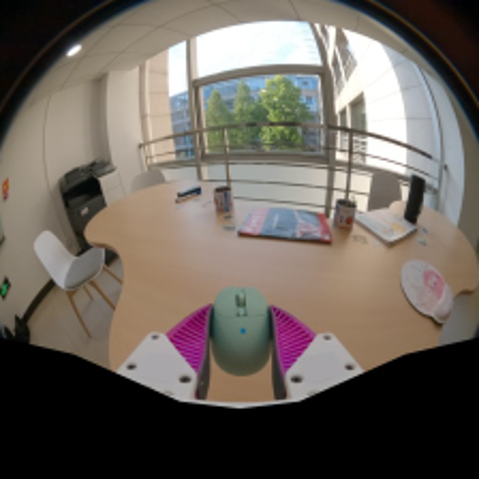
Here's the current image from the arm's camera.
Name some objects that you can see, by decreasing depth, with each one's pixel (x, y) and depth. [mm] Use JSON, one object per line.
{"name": "white chair", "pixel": [150, 178], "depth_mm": 1557}
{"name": "white chair", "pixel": [383, 189], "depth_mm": 1077}
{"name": "printed mug", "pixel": [223, 199], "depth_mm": 676}
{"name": "red and blue book", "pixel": [261, 221], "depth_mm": 615}
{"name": "white open book", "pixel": [388, 225], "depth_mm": 521}
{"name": "printed mug", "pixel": [345, 210], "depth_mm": 495}

